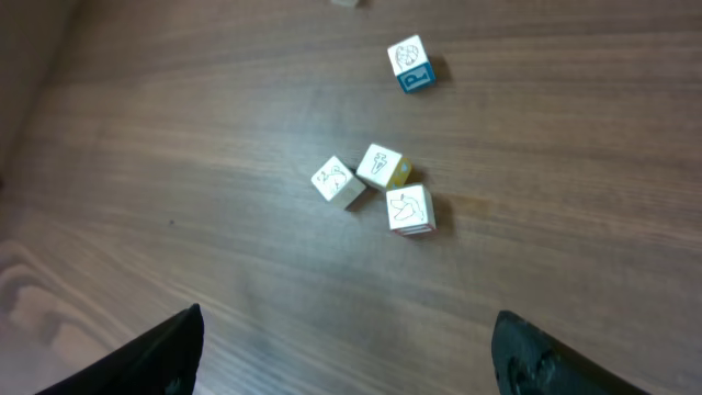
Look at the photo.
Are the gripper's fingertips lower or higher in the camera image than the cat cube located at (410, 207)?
lower
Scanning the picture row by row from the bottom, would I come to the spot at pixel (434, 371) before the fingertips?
yes
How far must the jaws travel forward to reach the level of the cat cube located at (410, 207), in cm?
16.6
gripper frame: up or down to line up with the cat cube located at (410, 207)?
down
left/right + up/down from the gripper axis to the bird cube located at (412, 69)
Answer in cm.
right: 5.3; up: 4.5
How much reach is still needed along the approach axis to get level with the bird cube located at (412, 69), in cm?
24.3
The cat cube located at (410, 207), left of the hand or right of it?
right
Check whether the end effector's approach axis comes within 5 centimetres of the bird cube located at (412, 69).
no
